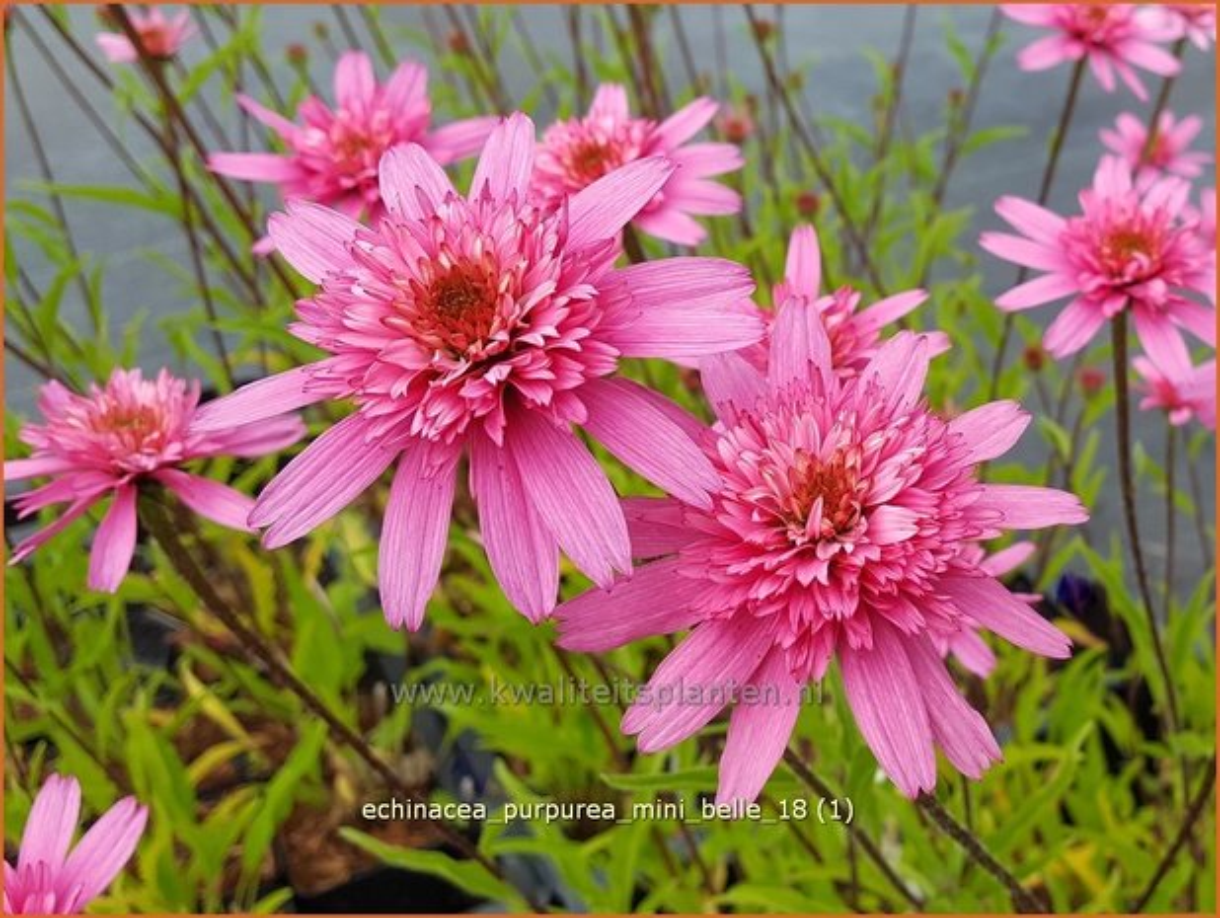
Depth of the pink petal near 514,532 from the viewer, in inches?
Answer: 10.0 in
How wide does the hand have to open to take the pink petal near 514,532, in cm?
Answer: 0.9 cm
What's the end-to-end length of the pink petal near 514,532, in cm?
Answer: 3.0 cm
